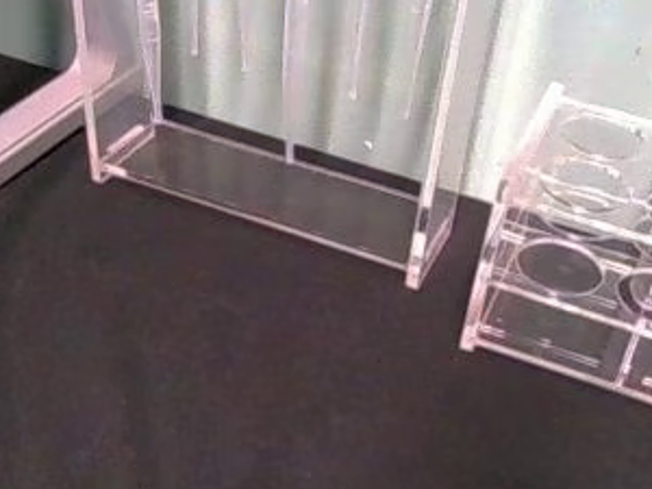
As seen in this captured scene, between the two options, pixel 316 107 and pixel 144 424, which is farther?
pixel 316 107

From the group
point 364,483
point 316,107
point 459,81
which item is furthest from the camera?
point 316,107

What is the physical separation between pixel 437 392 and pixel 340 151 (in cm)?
14.9

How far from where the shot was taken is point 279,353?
0.972 feet

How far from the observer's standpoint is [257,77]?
0.40 m

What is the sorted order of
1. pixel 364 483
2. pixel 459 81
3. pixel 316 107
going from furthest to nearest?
pixel 316 107 > pixel 459 81 > pixel 364 483

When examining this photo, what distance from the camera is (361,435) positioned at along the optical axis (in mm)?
270

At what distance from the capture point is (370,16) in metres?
0.35

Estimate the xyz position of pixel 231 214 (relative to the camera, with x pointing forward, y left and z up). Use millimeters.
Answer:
(358, 40, 13)

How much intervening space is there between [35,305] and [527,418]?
0.18 m

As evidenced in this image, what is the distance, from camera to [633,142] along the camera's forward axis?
333 mm

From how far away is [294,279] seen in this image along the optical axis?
1.075 feet

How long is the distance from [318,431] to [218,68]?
202 millimetres

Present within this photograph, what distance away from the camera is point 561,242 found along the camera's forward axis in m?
0.34

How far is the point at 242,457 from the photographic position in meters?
0.26

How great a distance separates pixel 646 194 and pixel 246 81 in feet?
0.60

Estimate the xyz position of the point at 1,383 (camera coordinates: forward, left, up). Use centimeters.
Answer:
(27.6, 10.6, -4.6)

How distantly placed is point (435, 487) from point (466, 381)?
0.05m

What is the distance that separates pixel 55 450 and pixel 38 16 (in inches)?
10.63

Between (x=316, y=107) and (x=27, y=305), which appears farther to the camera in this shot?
(x=316, y=107)

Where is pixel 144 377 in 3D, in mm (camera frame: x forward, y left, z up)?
(283, 61, -44)

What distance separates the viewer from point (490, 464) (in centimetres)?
26.6

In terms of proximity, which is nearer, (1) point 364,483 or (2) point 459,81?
(1) point 364,483
